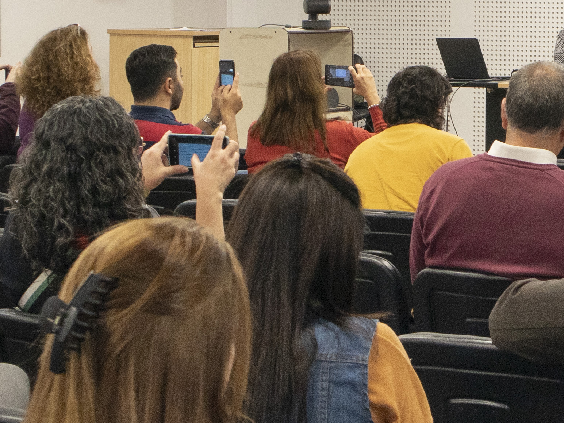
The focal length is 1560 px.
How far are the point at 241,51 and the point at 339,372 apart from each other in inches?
367

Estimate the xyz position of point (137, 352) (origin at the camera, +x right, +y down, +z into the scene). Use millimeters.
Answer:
(-131, 130, 1505)

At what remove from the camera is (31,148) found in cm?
355

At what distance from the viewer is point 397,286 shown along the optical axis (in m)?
3.96

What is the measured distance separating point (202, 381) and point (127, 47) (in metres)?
10.0

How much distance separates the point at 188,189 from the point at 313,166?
3202mm

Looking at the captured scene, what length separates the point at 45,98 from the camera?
647 centimetres

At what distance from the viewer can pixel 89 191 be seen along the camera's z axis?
3457 millimetres

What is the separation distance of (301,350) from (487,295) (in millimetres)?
1399

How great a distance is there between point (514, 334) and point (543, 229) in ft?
3.68

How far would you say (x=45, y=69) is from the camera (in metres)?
6.45

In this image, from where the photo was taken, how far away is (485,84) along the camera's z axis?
9.71 meters

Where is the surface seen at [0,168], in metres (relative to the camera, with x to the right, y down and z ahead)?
(-1.21, -0.20, 7.15)

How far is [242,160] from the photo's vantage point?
6841 millimetres

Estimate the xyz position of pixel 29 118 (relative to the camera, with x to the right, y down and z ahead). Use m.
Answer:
(-1.03, -0.39, 6.72)

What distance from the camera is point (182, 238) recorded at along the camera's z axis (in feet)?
5.15

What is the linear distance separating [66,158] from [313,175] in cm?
109

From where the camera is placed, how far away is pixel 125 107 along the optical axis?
11.6m
